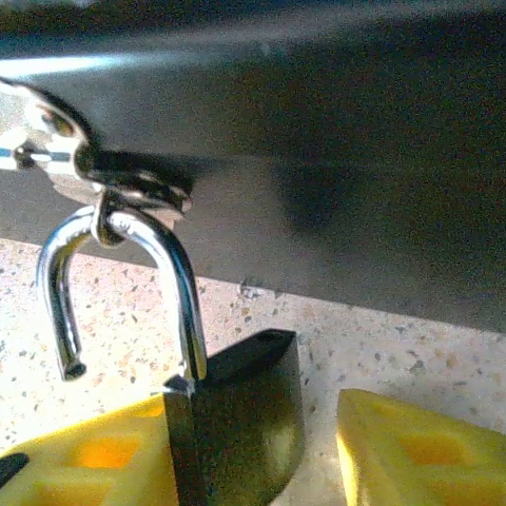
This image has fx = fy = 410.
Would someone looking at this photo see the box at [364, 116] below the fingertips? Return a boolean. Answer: False.
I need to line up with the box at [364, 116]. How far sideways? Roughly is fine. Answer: For the box at [364, 116]: 1 centimetre to the right.
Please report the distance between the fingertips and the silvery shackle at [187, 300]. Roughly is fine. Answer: I'd put it at 4 centimetres.
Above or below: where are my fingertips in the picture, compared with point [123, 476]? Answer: In the picture, the fingertips are above point [123, 476].
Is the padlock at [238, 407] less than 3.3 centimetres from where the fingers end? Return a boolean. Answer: True
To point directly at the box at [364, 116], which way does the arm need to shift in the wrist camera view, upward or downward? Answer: Shift up, then it points at the box at [364, 116].
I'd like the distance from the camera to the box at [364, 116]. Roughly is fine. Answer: Roughly 4 centimetres from the viewpoint.
